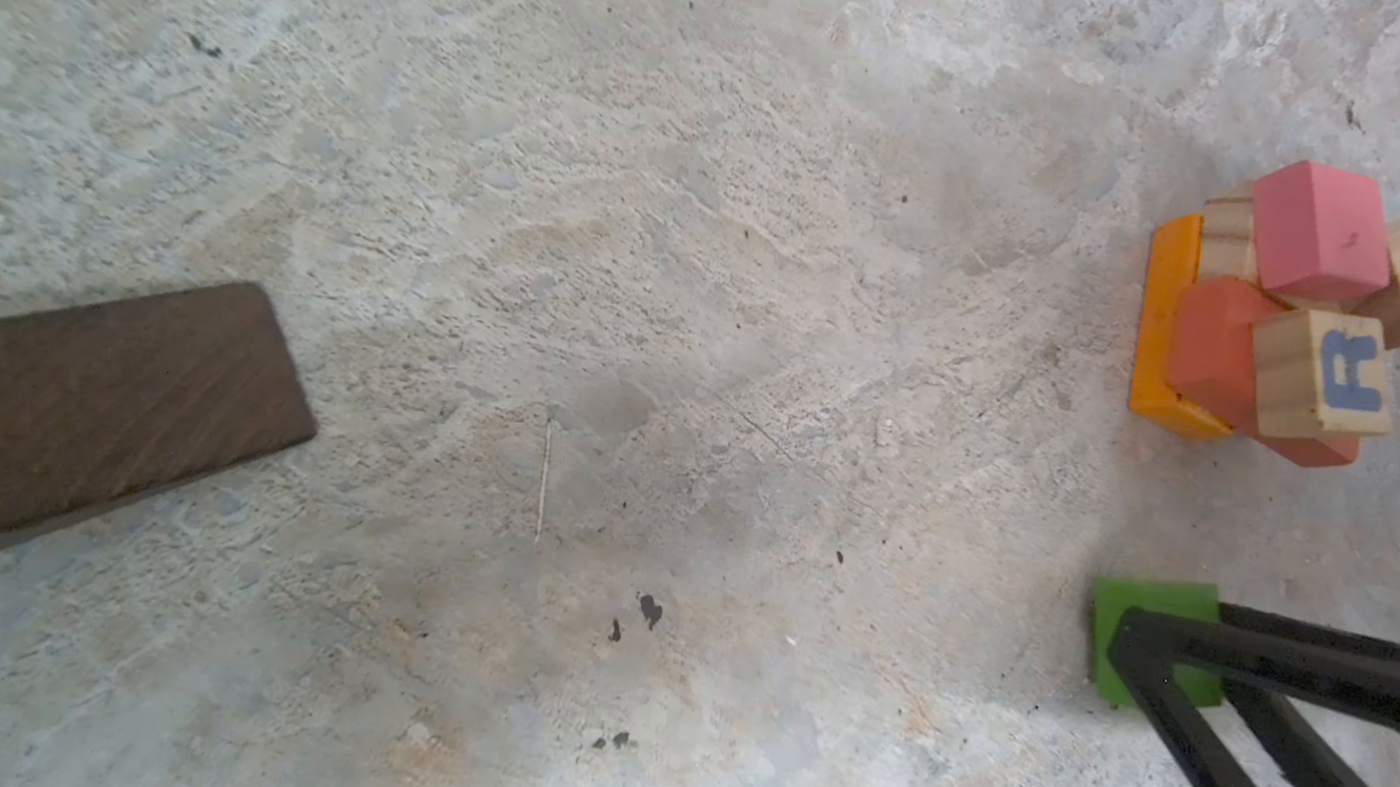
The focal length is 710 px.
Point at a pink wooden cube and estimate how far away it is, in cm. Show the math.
Location: (1317, 206)
Edges: (1255, 235), (1386, 227)
Apparent size = √((1386 − 1255)² + (235 − 227)²) = 131 px
Physical size ≈ 3.5 cm
Depth = focal length × physical size / apparent size = 710 × 3.5 / 131 = 19.0 cm
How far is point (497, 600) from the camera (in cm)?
14.5
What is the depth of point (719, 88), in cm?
17.4
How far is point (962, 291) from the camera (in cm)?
19.6
